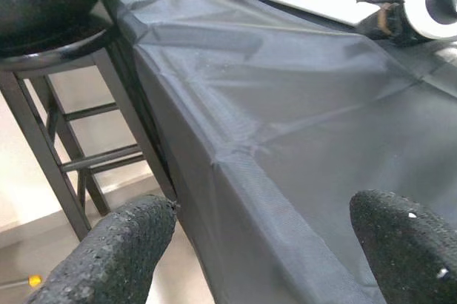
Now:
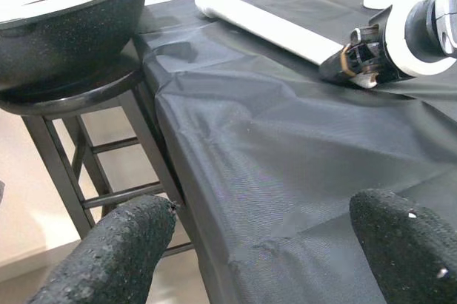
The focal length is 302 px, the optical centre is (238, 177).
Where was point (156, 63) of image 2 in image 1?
[131, 17]
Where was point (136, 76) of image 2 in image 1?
[110, 33]
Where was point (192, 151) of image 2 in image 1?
[175, 89]
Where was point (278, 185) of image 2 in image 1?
[252, 110]
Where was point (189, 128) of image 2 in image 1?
[170, 71]
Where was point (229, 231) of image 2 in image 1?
[213, 145]
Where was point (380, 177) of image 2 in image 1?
[337, 102]
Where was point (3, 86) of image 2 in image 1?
out of view
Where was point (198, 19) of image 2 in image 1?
out of view
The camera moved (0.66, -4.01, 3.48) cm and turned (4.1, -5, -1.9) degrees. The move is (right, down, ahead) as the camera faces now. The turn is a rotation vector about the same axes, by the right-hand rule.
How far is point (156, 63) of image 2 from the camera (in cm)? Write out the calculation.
Same point in image 1: (131, 17)
Lens distortion: small
Corrected for the turn = (131, 17) rotated by (-4.1, 5, 1.9) degrees = (168, 44)
Parallax in y = 44 − 63 = -19 px
Pixels from centre = 44 − 177 = -133 px
Depth = (focal length × move down − pixels from centre × move ahead) / parallax = (302 × (-4.01) − (-133) × 3.48) / (-19) = (-1211.02 − (-462.84)) / (-19) = -748.18 / (-19) = 39.4 cm
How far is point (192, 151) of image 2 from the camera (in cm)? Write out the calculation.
Same point in image 1: (175, 89)
Lens distortion: small
Corrected for the turn = (175, 89) rotated by (-4.1, 5, 1.9) degrees = (205, 112)
Parallax in y = 112 − 151 = -39 px
Pixels from centre = 112 − 177 = -65 px
Depth = (focal length × move down − pixels from centre × move ahead) / parallax = (302 × (-4.01) − (-65) × 3.48) / (-39) = (-1211.02 − (-226.2)) / (-39) = -984.82 / (-39) = 25.3 cm
